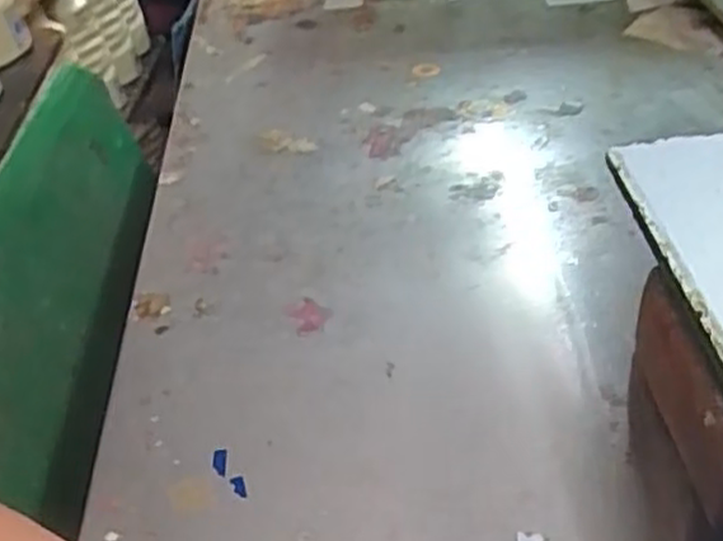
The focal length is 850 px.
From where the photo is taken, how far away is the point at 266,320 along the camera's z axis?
0.555 metres

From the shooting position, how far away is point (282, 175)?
702mm

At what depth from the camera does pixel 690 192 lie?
41.7 cm

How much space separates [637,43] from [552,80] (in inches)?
4.84

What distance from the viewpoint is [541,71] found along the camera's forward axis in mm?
800

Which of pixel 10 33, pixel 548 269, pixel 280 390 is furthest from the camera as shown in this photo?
pixel 10 33

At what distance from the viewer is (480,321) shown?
536 mm

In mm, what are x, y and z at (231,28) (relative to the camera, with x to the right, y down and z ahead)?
(-133, -249, 900)

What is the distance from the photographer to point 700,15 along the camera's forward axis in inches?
33.69

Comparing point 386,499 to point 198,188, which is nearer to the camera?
point 386,499

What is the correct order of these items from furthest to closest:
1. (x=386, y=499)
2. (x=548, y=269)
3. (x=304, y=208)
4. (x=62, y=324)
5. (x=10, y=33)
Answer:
(x=10, y=33) > (x=62, y=324) > (x=304, y=208) > (x=548, y=269) > (x=386, y=499)

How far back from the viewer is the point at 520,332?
1.719ft

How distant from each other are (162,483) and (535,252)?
301 millimetres

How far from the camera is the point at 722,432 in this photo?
31.8cm

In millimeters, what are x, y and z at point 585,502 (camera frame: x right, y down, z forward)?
(114, 118, 418)

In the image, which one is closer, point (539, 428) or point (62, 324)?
point (539, 428)

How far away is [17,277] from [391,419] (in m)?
0.370

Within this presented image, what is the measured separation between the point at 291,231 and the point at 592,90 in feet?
1.062

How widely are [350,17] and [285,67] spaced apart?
115 millimetres

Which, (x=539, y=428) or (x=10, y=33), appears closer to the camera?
(x=539, y=428)

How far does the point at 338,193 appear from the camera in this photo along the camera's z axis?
0.671 m

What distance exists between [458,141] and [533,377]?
0.935 ft

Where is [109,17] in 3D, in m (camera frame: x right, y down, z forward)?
(-0.352, -0.353, 1.225)
